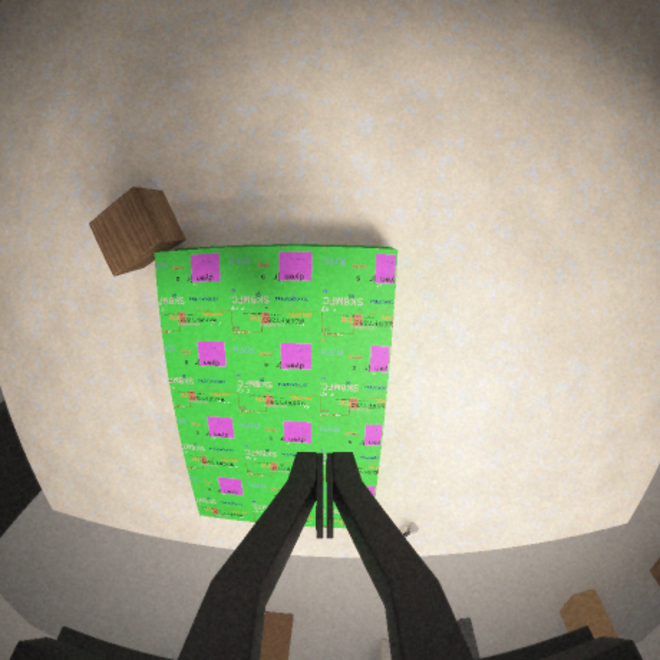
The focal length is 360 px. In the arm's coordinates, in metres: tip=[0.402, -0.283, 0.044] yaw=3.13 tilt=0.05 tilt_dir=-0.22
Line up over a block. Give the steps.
Block: pixel (137, 230)
Spot straight below the gripper: (333, 362)
Gap right in the picture ≈ -0.124 m
Gap up in the picture ≈ 0.092 m
Picture right, in the arm's axes = (cos(yaw), sin(yaw)) = (cos(3.13), sin(3.13)) = (-1.000, 0.012)
Picture up, in the arm's axes = (-sin(yaw), cos(yaw)) = (-0.012, -1.000)
Move = gap right × picture right + gap up × picture up = -0.124 × (-1.000, 0.012) + 0.092 × (-0.012, -1.000) = (0.123, -0.093) m
Target = tip + move = (0.402, -0.283) + (0.123, -0.093) = (0.525, -0.376) m
Distance to move = √(0.123² + (-0.093)²) = 0.154 m
Lined up before the move (within 0.02 m)? 0.154 ≥ 0.02, so no
